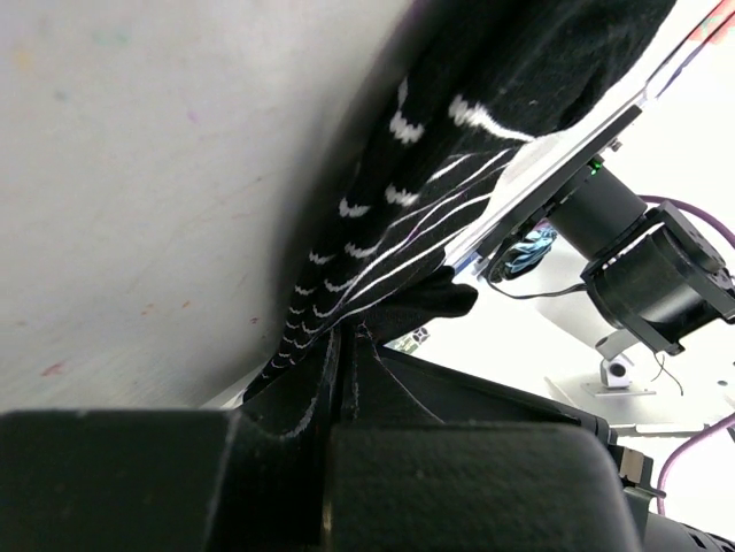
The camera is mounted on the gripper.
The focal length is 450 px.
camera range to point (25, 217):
3 cm
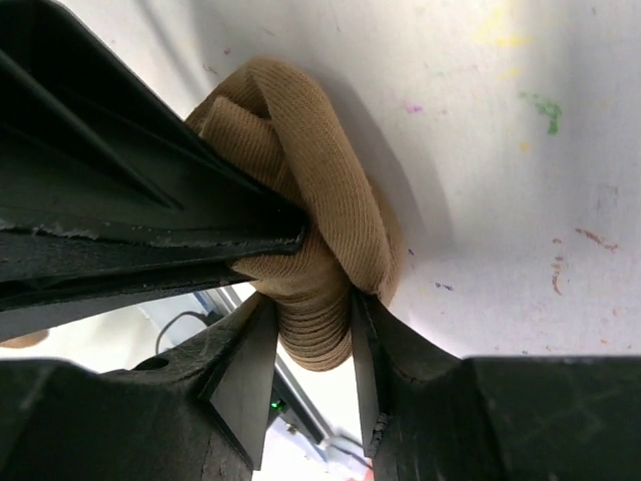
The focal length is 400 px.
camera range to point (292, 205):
11 cm
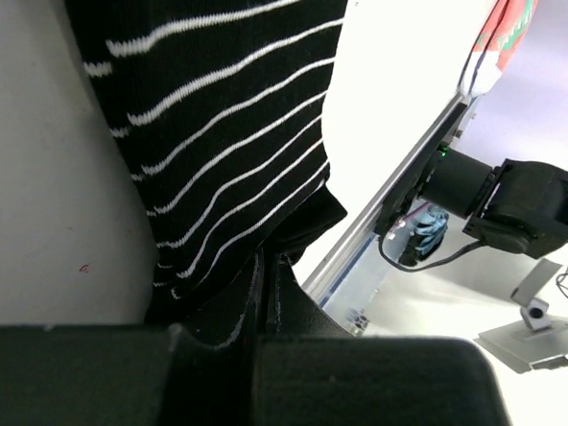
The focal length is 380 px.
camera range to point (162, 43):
6 cm
